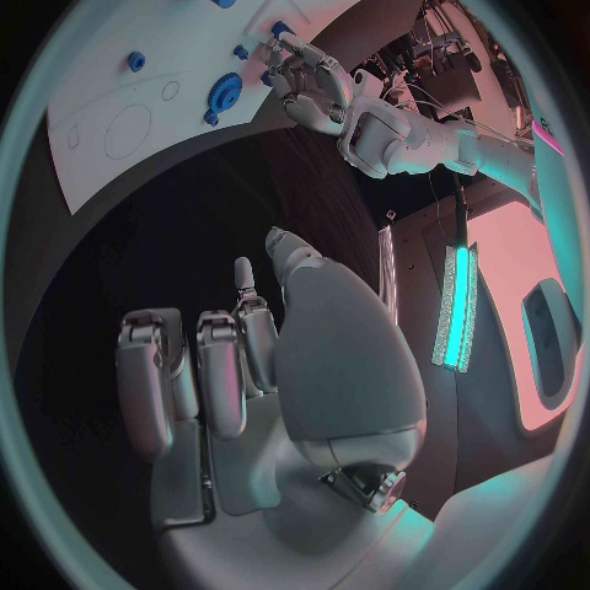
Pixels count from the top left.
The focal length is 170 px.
How far into the scene is the spot at pixel (417, 245), counting from the camera (m)? Reply in plain English.

Estimated at 1.8 metres.

How far back from the lens is the spot at pixel (251, 113) (m)? Reply in plain English.

0.3 metres, roughly.

How far would I have to move to get from the spot at pixel (251, 113) to the spot at pixel (417, 245) in a straight line (m)? Reply in plain English.

Best guess: 2.4 metres.

Between the spot at pixel (169, 139) and the spot at pixel (406, 221), what's the distance (m)? Reply in plain English.

Roughly 3.1 metres in a straight line.

The spot at pixel (246, 113) is how far from the camera (m)? Reply in plain English.

Approximately 0.3 metres.

